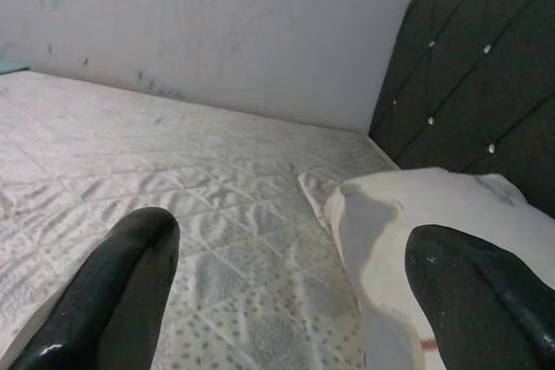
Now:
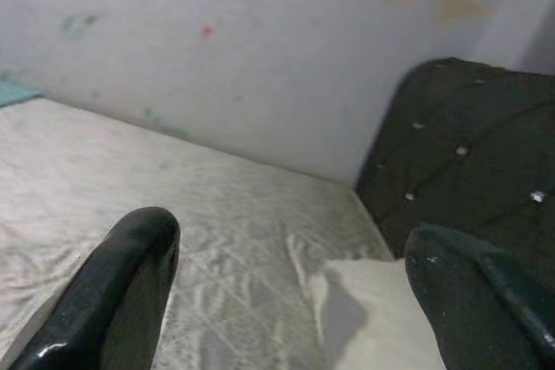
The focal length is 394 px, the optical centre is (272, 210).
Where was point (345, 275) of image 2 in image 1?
[364, 184]
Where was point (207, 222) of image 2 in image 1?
[206, 164]
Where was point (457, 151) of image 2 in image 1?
[484, 49]
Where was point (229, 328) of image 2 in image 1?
[232, 252]
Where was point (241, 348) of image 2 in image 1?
[248, 270]
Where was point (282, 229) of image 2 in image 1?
[291, 168]
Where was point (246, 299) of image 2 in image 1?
[252, 227]
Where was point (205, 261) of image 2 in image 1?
[204, 194]
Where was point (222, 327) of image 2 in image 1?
[224, 251]
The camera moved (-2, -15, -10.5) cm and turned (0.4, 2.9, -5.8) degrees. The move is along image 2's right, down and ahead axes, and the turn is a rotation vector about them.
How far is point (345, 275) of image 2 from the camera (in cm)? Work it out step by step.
Same point in image 1: (364, 184)
Lens distortion: small
Without the rotation = (364, 184) rotated by (-0.4, -2.9, 5.8) degrees = (345, 195)
Disparity in y = 195 - 275 = -80 px
Pixels from centre = 195 - 210 = -15 px
Depth = (focal length * move down - pixels from centre * move ahead) / disparity = (394 * (-15) - (-15) * (-10.5)) / (-80) = (-5910 - 157.5) / (-80) = -6067.5 / (-80) = 75.8 cm
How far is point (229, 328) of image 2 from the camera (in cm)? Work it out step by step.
Same point in image 1: (232, 252)
Lens distortion: small
Without the rotation = (232, 252) rotated by (-0.4, -2.9, 5.8) degrees = (208, 250)
Disparity in y = 250 - 328 = -78 px
Pixels from centre = 250 - 210 = 40 px
Depth = (focal length * move down - pixels from centre * move ahead) / disparity = (394 * (-15) - 40 * (-10.5)) / (-78) = (-5910 - (-420)) / (-78) = -5490 / (-78) = 70.4 cm
